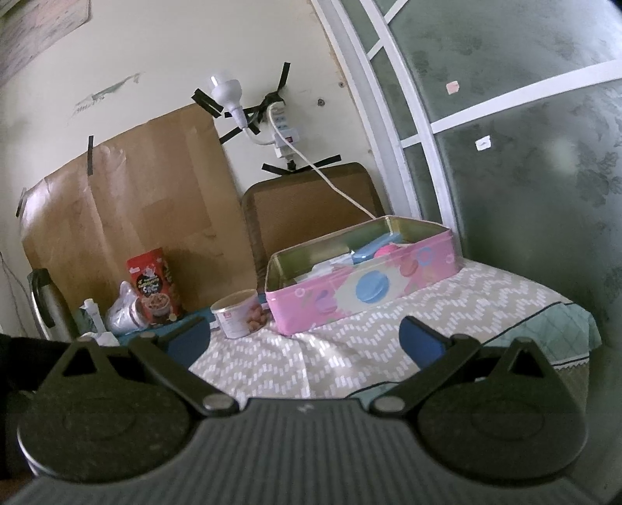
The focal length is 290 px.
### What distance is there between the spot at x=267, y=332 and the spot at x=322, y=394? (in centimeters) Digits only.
17.3

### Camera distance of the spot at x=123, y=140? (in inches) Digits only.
26.0

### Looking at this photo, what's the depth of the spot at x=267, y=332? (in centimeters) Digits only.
41.2

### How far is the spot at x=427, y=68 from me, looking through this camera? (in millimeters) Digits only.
450

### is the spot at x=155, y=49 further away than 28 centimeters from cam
Yes.

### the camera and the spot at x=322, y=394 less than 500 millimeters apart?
Yes.

